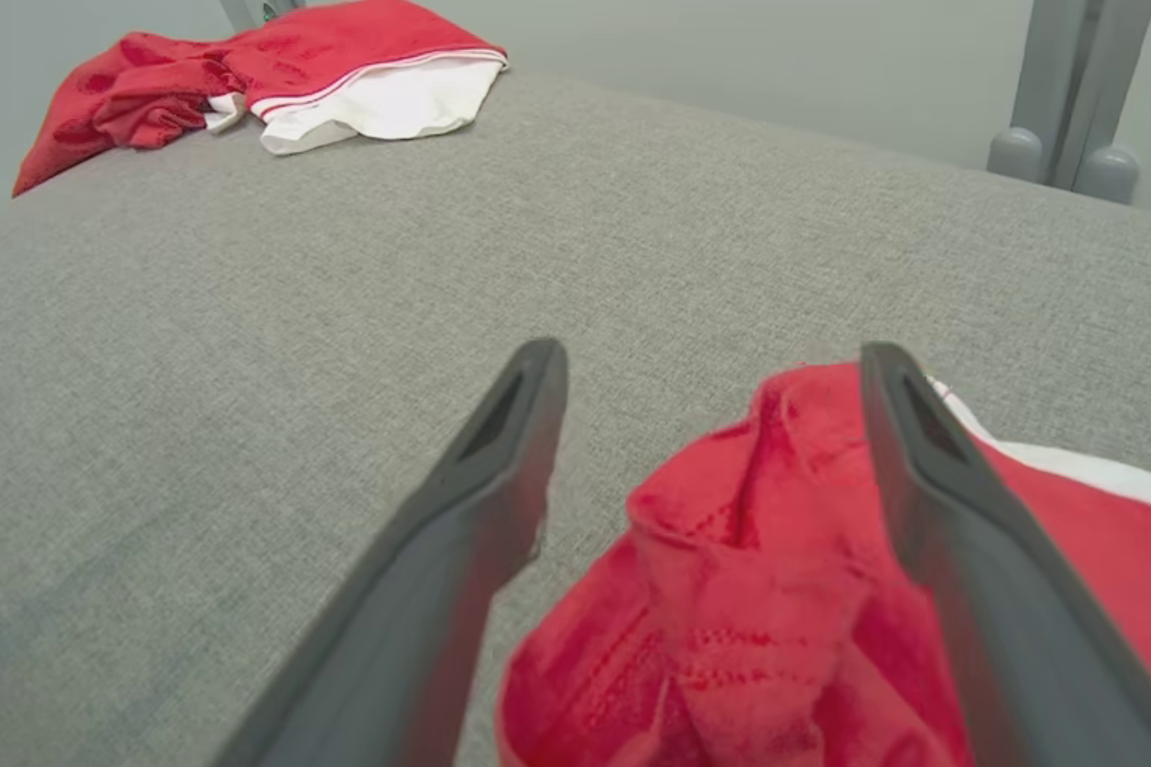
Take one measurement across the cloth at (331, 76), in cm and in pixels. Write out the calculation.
Real size ≈ 30.7 cm
Endpoints: (46, 117), (502, 52)
Size in the image = √((502 - 46)² + (117 - 52)²) = 461 px
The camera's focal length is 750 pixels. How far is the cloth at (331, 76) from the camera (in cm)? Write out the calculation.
Depth = focal length × real size / size in the image = 750 × 30.7 / 461 = 49.9 cm
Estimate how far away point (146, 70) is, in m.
0.460
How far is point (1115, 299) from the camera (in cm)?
26.4
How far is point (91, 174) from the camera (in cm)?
45.1
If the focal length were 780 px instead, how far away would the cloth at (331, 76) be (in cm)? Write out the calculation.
Depth = focal length × real size / size in the image = 780 × 30.7 / 461 = 51.9 cm
